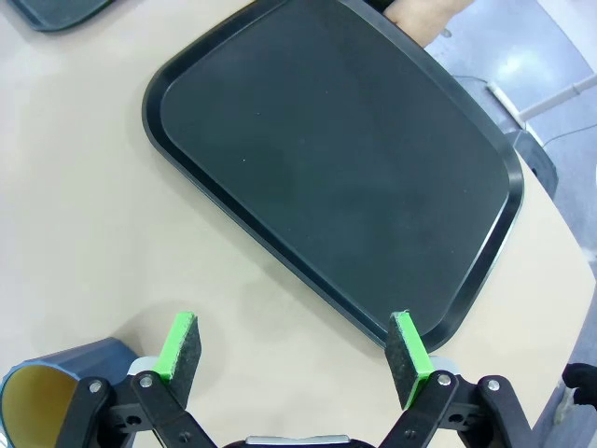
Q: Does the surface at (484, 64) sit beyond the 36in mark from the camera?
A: yes
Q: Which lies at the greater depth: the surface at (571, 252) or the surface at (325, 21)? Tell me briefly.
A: I'd go with the surface at (571, 252).
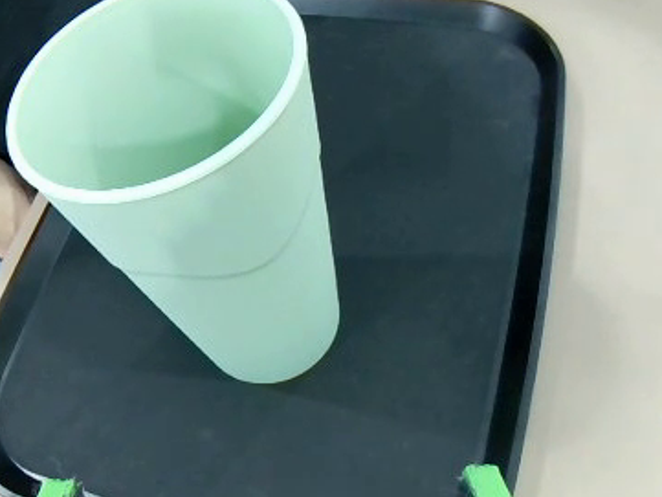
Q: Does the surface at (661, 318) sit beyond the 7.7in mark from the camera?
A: yes
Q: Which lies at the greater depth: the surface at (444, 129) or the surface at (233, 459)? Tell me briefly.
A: I'd go with the surface at (444, 129).
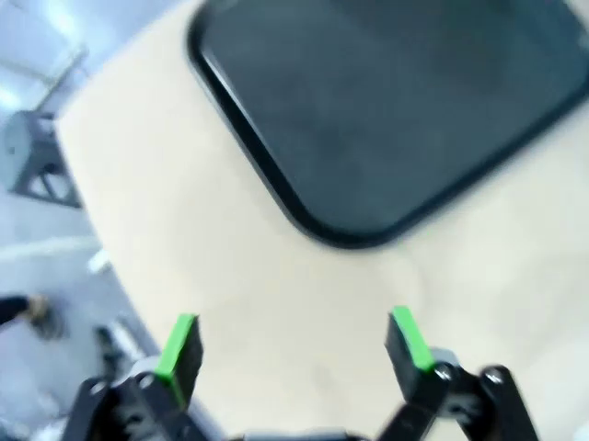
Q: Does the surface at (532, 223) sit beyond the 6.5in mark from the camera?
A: yes
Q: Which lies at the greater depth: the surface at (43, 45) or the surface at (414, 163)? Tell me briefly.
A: I'd go with the surface at (43, 45).
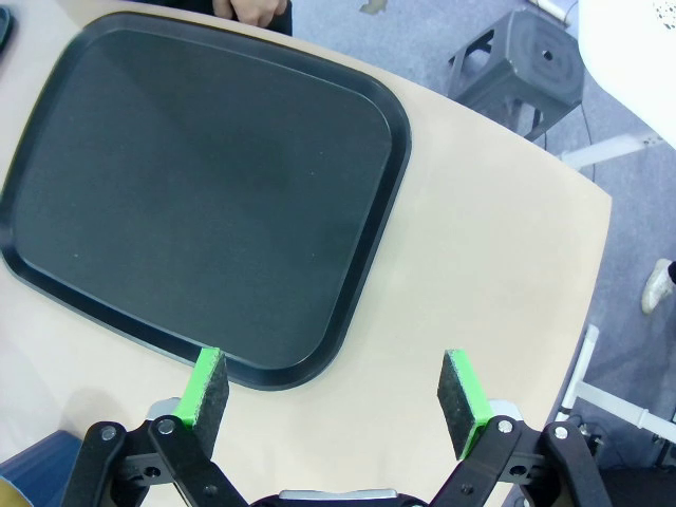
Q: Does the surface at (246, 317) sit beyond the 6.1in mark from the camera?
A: yes
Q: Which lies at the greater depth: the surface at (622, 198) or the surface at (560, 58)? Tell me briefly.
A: I'd go with the surface at (622, 198).
